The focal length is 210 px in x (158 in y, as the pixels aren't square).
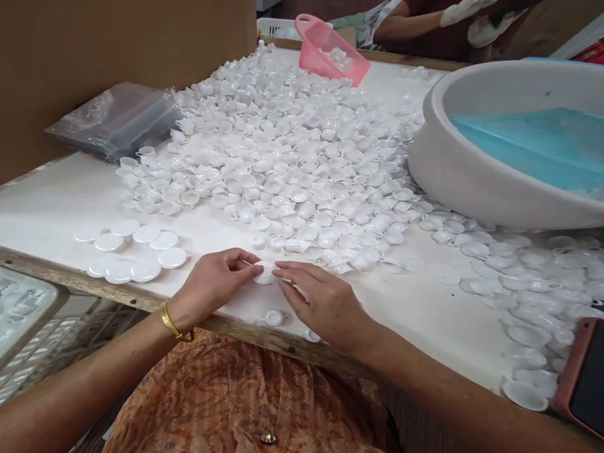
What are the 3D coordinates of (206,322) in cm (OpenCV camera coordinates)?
(-11.6, 15.5, 23.5)

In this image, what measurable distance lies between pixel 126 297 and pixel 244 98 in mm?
602

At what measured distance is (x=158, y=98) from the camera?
1.079 ft

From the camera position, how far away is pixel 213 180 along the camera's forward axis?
0.350m

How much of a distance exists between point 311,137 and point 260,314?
0.441 metres

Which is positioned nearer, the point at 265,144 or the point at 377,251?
the point at 377,251

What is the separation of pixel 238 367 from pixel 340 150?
504mm

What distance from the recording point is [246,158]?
366 millimetres

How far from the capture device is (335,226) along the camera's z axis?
1.153 ft

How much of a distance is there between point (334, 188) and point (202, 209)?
0.793ft

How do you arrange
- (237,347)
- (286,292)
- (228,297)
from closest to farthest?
1. (228,297)
2. (286,292)
3. (237,347)

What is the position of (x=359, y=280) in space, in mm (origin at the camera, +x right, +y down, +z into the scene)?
(83, 108, 338)

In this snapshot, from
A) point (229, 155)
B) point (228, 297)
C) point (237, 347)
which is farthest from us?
point (229, 155)

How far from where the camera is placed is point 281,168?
38.6 centimetres

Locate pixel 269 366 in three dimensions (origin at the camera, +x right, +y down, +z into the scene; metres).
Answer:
(-0.045, 0.251, 0.278)

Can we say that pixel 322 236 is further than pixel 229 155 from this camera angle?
No

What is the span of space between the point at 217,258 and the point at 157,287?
0.127 metres

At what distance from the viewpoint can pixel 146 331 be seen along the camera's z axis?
0.161 m

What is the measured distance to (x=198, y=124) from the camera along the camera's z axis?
432 millimetres

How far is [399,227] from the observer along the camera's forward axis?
1.223 ft

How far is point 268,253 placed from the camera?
324 millimetres

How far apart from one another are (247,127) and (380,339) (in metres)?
0.542

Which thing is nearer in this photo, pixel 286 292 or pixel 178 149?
pixel 286 292
